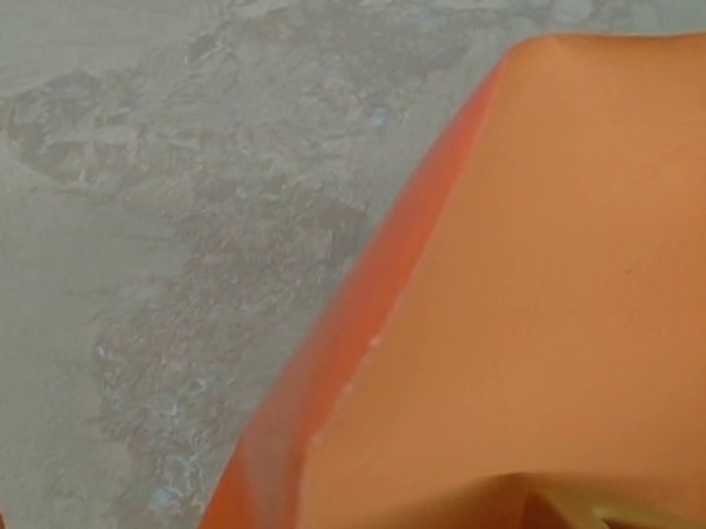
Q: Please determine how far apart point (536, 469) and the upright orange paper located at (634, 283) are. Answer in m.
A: 0.023 m
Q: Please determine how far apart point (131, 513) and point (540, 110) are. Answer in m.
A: 0.204 m
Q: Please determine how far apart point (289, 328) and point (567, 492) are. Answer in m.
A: 0.213 m
